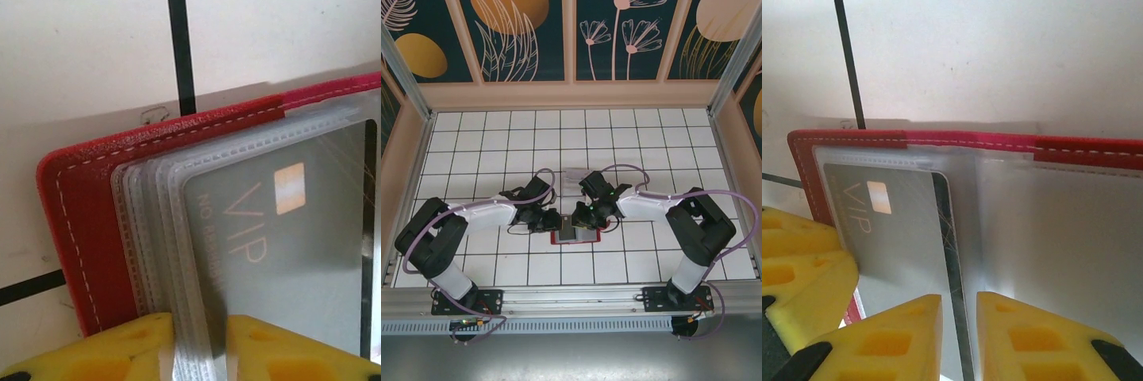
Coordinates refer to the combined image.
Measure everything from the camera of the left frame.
Prompt: Does the hand's line of travel pass the grey credit card at (285, 237) at a distance of 2 inches or less?
Response: yes

Prompt: How far into the scene is the grey credit card at (285, 237), counting from the camera in inches? No need to be exact. Just the number.
Response: 4

